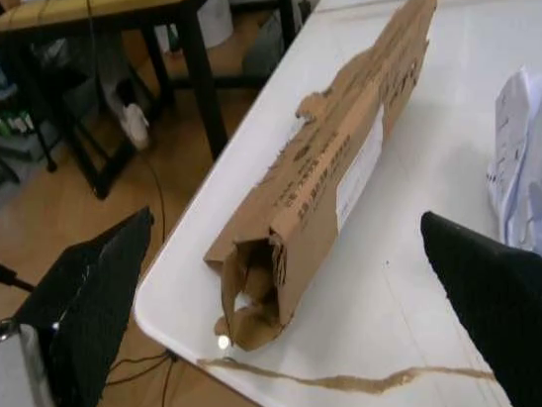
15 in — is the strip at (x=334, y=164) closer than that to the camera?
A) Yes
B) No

A

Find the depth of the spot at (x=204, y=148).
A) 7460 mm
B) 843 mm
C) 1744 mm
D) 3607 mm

C

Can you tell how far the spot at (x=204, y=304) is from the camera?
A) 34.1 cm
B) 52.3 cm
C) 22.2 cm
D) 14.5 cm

C

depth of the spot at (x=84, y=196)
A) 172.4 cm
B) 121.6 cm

A

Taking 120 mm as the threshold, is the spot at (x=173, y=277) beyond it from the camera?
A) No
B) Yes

B

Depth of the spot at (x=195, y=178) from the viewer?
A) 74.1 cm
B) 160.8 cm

B

